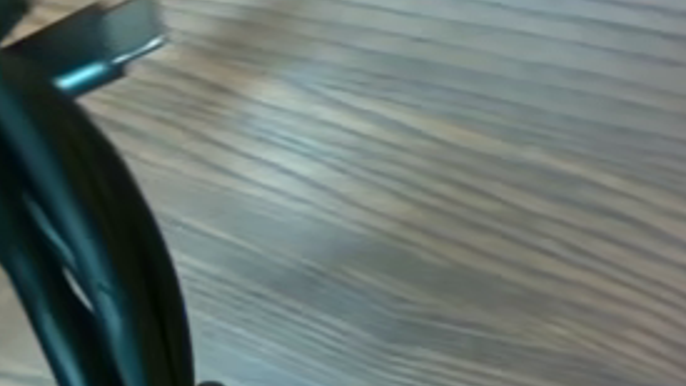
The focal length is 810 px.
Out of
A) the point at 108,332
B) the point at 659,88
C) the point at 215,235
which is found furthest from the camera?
the point at 215,235

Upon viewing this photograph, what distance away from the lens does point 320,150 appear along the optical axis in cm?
33.8

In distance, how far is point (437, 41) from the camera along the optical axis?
328 millimetres

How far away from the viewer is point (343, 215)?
34.2cm

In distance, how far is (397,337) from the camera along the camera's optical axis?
349mm

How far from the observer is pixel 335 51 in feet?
1.085

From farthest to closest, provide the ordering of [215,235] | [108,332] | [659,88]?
1. [215,235]
2. [659,88]
3. [108,332]

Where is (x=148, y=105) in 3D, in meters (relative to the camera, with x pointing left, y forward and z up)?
(0.084, 0.340, 0.037)

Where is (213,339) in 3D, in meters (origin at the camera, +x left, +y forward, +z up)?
(0.057, 0.354, -0.064)

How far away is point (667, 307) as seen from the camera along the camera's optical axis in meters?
0.339

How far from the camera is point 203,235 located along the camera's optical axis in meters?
0.347

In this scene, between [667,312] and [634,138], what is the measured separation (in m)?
0.067

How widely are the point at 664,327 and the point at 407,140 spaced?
4.63 inches

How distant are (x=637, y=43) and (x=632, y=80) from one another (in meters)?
0.014

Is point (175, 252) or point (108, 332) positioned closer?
point (108, 332)

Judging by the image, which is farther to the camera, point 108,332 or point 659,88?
point 659,88

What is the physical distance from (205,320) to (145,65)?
11.3cm

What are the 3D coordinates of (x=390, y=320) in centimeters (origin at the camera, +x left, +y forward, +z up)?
(-1.7, 34.8, -5.2)

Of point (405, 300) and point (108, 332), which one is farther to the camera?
point (405, 300)

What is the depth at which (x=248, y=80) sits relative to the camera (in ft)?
1.099

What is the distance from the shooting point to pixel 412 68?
33.0 centimetres

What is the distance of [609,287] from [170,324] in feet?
0.923
